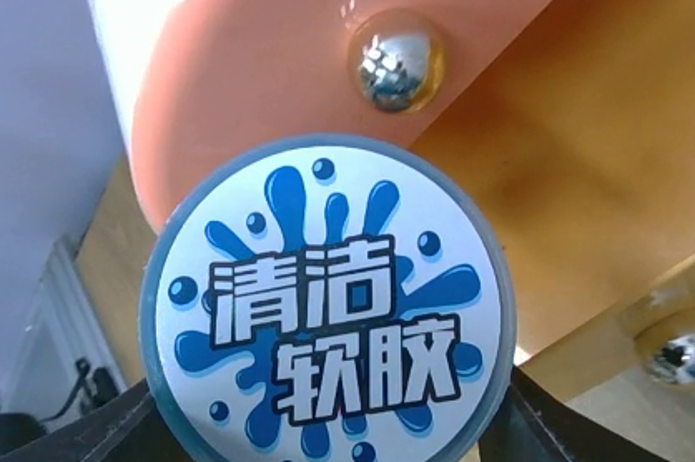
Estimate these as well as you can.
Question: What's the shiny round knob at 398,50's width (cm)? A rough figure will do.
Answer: ~2 cm.

